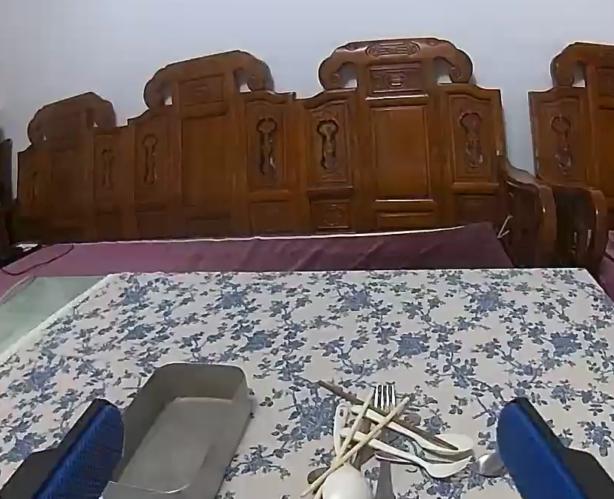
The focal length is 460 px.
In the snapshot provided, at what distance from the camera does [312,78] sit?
1.56 metres

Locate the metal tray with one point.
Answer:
[185,464]

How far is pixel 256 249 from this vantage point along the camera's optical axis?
145.2 centimetres

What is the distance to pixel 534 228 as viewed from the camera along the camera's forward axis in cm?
97.3

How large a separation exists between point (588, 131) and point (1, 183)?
7.730 feet

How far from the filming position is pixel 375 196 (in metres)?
1.52

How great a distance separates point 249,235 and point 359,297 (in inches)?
35.16

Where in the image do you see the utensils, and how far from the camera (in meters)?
[380, 449], 0.438 meters

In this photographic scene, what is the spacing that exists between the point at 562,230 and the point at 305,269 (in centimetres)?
70.0

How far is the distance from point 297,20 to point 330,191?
0.64 metres

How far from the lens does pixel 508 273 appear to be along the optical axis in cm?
83.3

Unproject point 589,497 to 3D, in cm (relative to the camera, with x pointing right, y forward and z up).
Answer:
(5.4, 6.6, -4.7)

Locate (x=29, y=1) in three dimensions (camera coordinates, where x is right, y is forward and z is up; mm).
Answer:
(-1356, 1700, 1244)

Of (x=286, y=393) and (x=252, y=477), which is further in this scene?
(x=286, y=393)

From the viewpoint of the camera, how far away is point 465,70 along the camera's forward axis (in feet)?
4.57

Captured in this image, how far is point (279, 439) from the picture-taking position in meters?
0.48

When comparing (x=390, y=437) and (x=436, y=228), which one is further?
(x=436, y=228)

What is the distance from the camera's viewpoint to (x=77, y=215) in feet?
5.99

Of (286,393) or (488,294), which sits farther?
(488,294)
